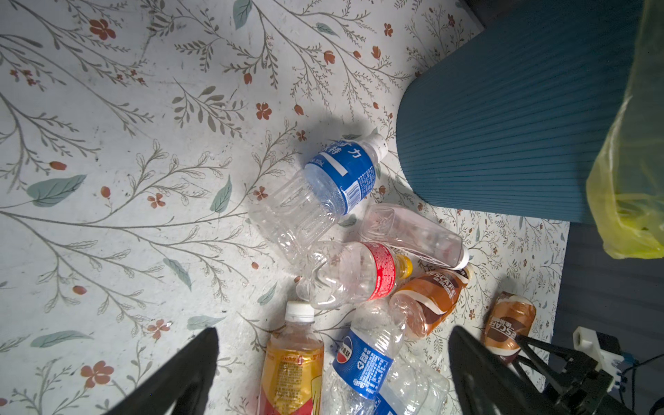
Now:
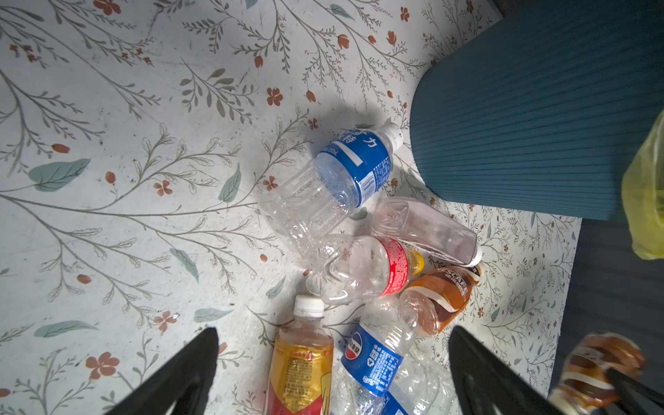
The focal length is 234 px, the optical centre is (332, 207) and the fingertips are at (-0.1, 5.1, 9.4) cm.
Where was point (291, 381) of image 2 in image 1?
[282, 385]
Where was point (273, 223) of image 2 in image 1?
[263, 232]
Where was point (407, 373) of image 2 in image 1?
[397, 376]
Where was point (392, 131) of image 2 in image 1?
[376, 141]
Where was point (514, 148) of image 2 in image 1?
[491, 156]
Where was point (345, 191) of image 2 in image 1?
[331, 199]
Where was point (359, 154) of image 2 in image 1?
[344, 165]
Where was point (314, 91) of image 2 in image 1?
[302, 104]
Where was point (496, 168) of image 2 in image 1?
[476, 174]
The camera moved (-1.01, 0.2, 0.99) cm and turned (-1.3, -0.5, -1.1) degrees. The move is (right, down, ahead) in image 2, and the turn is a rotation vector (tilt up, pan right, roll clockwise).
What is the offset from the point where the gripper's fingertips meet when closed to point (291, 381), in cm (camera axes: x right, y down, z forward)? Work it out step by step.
Match in image 1: (282, 385)
Lens distortion: small
Corrected for the turn = (282, 385) rotated by (1.3, 0.5, 1.1) degrees = (282, 375)
Parallax in x = 282 − 291 = -9 px, too small to triangulate
Depth by eye ≈ 20.0 cm
Right of the camera ≈ -3.5 cm
Down from the camera ≈ 14.0 cm
Offset = (right, down, depth) − fingertips = (-3.5, 14.0, 20.0) − (-0.1, 5.1, 9.4) = (-3.4, 8.9, 10.6) cm
Would closing now pinch that exact spot? no
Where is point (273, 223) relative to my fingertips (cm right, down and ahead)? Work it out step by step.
Match in image 1: (263, 232)
Lens distortion: small
Corrected for the turn = (263, 232) rotated by (1.3, 0.5, 1.1) degrees = (265, 225)
Parallax in x = 265 − 273 = -8 px, too small to triangulate
Depth by eye ≈ 22.1 cm
Right of the camera = (x − centre x) × depth ÷ focal length = (273 − 332) × 22.1 ÷ 234 = -5.6 cm
Down from the camera = (y − centre y) × depth ÷ focal length = (223 − 207) × 22.1 ÷ 234 = 1.5 cm
Offset = (right, down, depth) − fingertips = (-5.6, 1.5, 22.1) − (-0.1, 5.1, 9.4) = (-5.5, -3.6, 12.7) cm
Would closing now pinch that exact spot? no
